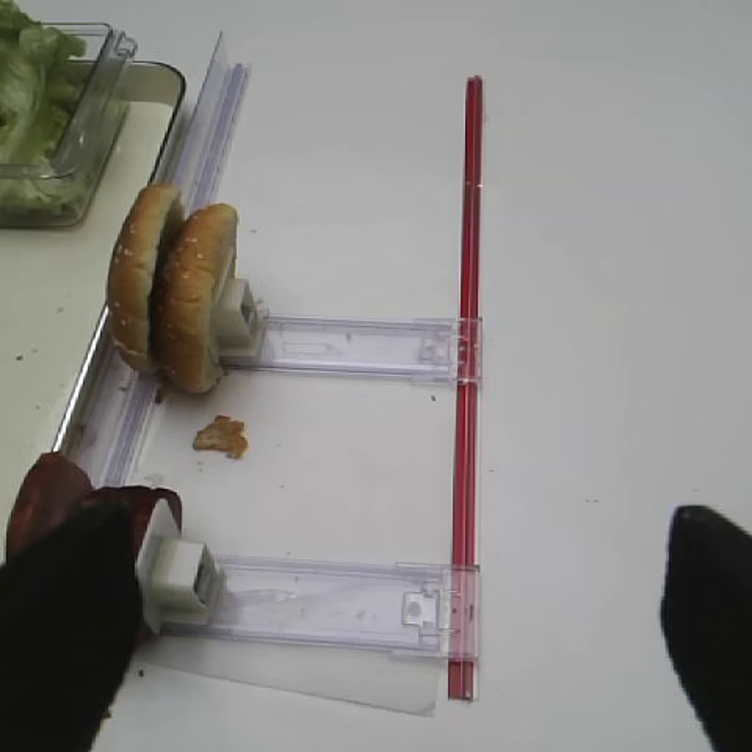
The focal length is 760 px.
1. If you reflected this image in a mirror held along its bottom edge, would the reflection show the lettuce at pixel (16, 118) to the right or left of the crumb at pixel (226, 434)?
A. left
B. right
A.
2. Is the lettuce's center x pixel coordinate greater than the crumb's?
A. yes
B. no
B.
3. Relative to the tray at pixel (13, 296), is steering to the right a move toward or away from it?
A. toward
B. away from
B.
